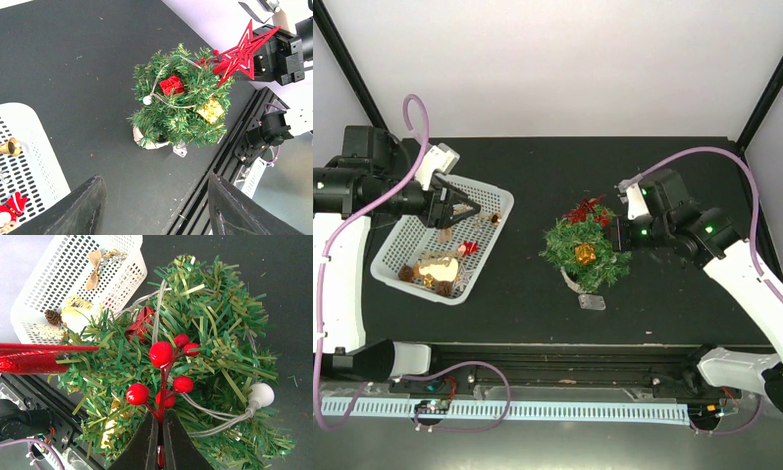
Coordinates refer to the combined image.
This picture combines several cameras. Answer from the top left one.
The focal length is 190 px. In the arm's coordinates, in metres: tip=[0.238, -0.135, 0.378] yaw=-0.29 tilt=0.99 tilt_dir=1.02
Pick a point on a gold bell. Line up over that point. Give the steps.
Gold bell: pixel (10, 146)
Going straight down, the gripper lands at: (94, 212)
Offset right in the picture ≈ -0.179 m
Offset up in the picture ≈ 0.110 m
Picture right, in the arm's axes = (cos(yaw), sin(yaw)) = (cos(-0.29), sin(-0.29)) = (0.958, -0.286)
Picture up, in the arm's axes = (-sin(yaw), cos(yaw)) = (0.286, 0.958)
Move = offset right × picture right + offset up × picture up = -0.179 × (0.958, -0.286) + 0.110 × (0.286, 0.958) = (-0.140, 0.157) m
Target = tip + move = (0.238, -0.135) + (-0.140, 0.157) = (0.098, 0.022) m
Distance to move = √((-0.140)² + 0.157²) = 0.210 m
Lined up before moving (within 0.02 m)? 0.210 ≥ 0.02, so no
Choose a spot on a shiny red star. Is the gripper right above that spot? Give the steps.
Shiny red star: pixel (238, 53)
Going straight down, the gripper lands at: (94, 212)
Offset right in the picture ≈ 0.112 m
Offset up in the picture ≈ 0.161 m
Picture right, in the arm's axes = (cos(yaw), sin(yaw)) = (cos(-0.29), sin(-0.29)) = (0.958, -0.286)
Picture up, in the arm's axes = (-sin(yaw), cos(yaw)) = (0.286, 0.958)
Move = offset right × picture right + offset up × picture up = 0.112 × (0.958, -0.286) + 0.161 × (0.286, 0.958) = (0.153, 0.122) m
Target = tip + move = (0.238, -0.135) + (0.153, 0.122) = (0.391, -0.013) m
Distance to move = √(0.153² + 0.122²) = 0.196 m
Lined up (within 0.02 m)? 0.196 ≥ 0.02, so no
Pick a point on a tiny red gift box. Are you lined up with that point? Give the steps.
Tiny red gift box: pixel (170, 86)
Going straight down, the gripper lands at: (94, 212)
Offset right in the picture ≈ 0.073 m
Offset up in the picture ≈ 0.181 m
Picture right, in the arm's axes = (cos(yaw), sin(yaw)) = (cos(-0.29), sin(-0.29)) = (0.958, -0.286)
Picture up, in the arm's axes = (-sin(yaw), cos(yaw)) = (0.286, 0.958)
Move = offset right × picture right + offset up × picture up = 0.073 × (0.958, -0.286) + 0.181 × (0.286, 0.958) = (0.122, 0.153) m
Target = tip + move = (0.238, -0.135) + (0.122, 0.153) = (0.360, 0.018) m
Distance to move = √(0.122² + 0.153²) = 0.196 m
Lined up (within 0.02 m)? 0.196 ≥ 0.02, so no
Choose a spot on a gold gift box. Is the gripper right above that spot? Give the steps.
Gold gift box: pixel (211, 110)
Going straight down, the gripper lands at: (94, 212)
Offset right in the picture ≈ 0.143 m
Offset up in the picture ≈ 0.146 m
Picture right, in the arm's axes = (cos(yaw), sin(yaw)) = (cos(-0.29), sin(-0.29)) = (0.958, -0.286)
Picture up, in the arm's axes = (-sin(yaw), cos(yaw)) = (0.286, 0.958)
Move = offset right × picture right + offset up × picture up = 0.143 × (0.958, -0.286) + 0.146 × (0.286, 0.958) = (0.179, 0.099) m
Target = tip + move = (0.238, -0.135) + (0.179, 0.099) = (0.417, -0.036) m
Distance to move = √(0.179² + 0.099²) = 0.205 m
Lined up (within 0.02 m)? 0.205 ≥ 0.02, so no
